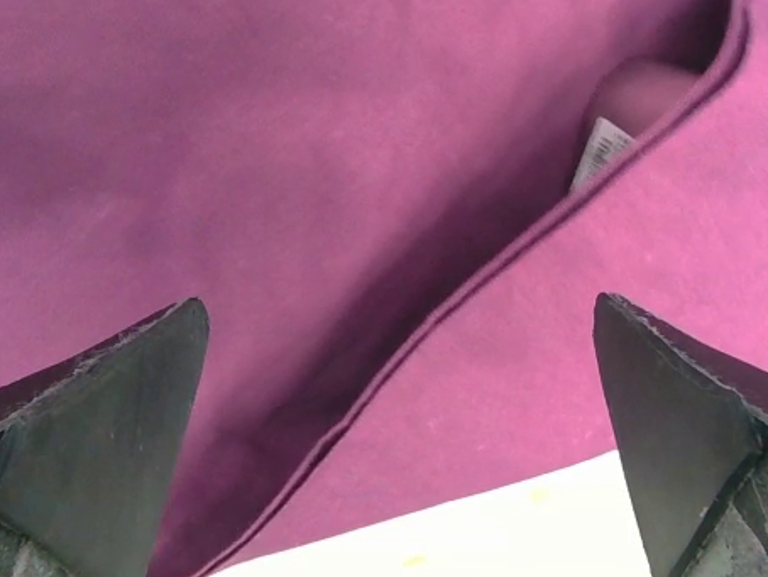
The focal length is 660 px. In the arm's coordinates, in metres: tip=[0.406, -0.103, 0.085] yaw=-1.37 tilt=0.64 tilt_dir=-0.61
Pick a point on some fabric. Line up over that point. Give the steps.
Fabric: pixel (259, 49)
Spot straight below the gripper: (299, 191)
Offset right in the image ≈ -0.009 m
Offset up in the image ≈ 0.045 m
Image right, in the arm's axes = (cos(yaw), sin(yaw)) = (cos(-1.37), sin(-1.37)) = (0.199, -0.980)
Image up, in the arm's axes = (-sin(yaw), cos(yaw)) = (0.980, 0.199)
Move = offset right × image right + offset up × image up = -0.009 × (0.199, -0.980) + 0.045 × (0.980, 0.199) = (0.042, 0.018) m
Goal = tip + move = (0.406, -0.103) + (0.042, 0.018) = (0.448, -0.085) m
Distance to move = √(0.042² + 0.018²) = 0.046 m
Lined up to begin with (within 0.02 m)? 0.046 ≥ 0.02, so no
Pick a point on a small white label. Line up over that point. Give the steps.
Small white label: pixel (608, 139)
Spot straight below the gripper: (299, 191)
Offset right in the image ≈ 0.111 m
Offset up in the image ≈ 0.004 m
Image right, in the arm's axes = (cos(yaw), sin(yaw)) = (cos(-1.37), sin(-1.37)) = (0.199, -0.980)
Image up, in the arm's axes = (-sin(yaw), cos(yaw)) = (0.980, 0.199)
Move = offset right × image right + offset up × image up = 0.111 × (0.199, -0.980) + 0.004 × (0.980, 0.199) = (0.026, -0.108) m
Goal = tip + move = (0.406, -0.103) + (0.026, -0.108) = (0.432, -0.211) m
Distance to move = √(0.026² + (-0.108)²) = 0.111 m
Lined up to begin with (within 0.02 m)? 0.111 ≥ 0.02, so no
